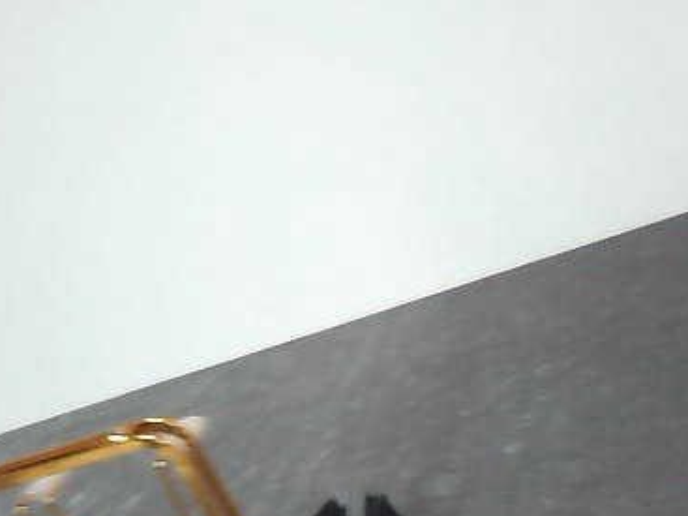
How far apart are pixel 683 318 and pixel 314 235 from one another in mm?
352

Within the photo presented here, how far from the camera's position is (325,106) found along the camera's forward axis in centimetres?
74.9

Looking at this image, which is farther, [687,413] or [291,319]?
[291,319]

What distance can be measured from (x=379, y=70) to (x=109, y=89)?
252 millimetres

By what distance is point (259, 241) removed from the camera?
0.815 metres

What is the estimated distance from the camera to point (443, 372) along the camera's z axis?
0.643 metres

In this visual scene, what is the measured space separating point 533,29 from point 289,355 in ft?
1.194

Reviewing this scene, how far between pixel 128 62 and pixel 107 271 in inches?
8.43

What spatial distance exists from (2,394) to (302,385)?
430 millimetres

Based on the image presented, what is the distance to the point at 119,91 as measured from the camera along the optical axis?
0.789 meters

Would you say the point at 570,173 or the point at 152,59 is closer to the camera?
the point at 570,173

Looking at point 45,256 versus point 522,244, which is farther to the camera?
point 45,256

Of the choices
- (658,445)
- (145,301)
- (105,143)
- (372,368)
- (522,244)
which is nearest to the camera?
(658,445)

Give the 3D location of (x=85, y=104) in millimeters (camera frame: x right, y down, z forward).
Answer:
(-240, -142, 802)

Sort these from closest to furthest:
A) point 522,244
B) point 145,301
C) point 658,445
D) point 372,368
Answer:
point 658,445
point 372,368
point 522,244
point 145,301

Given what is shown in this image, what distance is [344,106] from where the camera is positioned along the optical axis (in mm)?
745

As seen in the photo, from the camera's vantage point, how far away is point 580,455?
18.85 inches

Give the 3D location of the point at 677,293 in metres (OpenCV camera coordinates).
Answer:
(0.235, 0.025, 0.595)

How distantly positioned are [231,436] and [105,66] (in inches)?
13.88

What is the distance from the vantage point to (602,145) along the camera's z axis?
27.76 inches

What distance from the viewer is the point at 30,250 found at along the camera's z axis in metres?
0.881

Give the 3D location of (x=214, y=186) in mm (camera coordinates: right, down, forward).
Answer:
(-122, -67, 804)

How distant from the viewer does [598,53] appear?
0.679m
